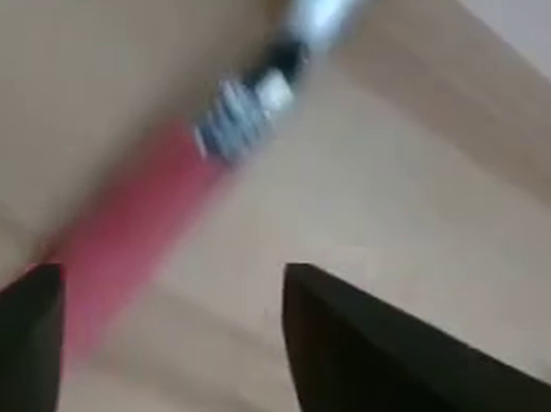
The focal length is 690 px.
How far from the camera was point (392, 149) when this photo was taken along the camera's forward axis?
134 mm

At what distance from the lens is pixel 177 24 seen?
0.361ft

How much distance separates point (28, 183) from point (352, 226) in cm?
6.3

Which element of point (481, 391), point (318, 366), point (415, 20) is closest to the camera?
point (481, 391)

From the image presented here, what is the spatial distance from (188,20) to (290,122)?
0.087 feet

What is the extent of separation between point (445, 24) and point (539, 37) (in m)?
0.02

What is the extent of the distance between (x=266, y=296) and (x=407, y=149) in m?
0.04

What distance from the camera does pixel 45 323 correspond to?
0.08 metres

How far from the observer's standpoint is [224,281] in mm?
140

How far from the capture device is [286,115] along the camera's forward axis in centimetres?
12.4

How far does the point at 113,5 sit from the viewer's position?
106 millimetres

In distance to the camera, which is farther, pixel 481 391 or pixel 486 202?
pixel 486 202

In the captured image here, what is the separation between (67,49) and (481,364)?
7.4 cm

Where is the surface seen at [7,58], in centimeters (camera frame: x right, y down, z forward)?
(-4.3, -2.4, 10.5)

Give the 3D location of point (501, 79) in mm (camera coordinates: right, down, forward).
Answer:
(38, -22, 132)

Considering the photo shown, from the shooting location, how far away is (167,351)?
0.15 metres

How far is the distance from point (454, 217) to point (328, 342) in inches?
2.45

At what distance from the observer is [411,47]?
0.406ft

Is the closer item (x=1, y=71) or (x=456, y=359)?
(x=456, y=359)

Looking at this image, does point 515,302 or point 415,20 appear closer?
point 415,20

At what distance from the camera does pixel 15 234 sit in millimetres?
122

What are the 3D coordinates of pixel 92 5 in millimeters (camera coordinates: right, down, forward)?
(-29, -32, 105)

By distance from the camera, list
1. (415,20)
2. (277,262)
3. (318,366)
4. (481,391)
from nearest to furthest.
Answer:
(481,391), (318,366), (415,20), (277,262)
